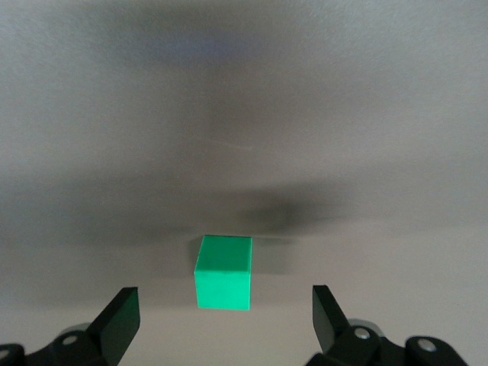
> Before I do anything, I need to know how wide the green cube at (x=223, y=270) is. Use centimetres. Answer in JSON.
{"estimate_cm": 3.5}
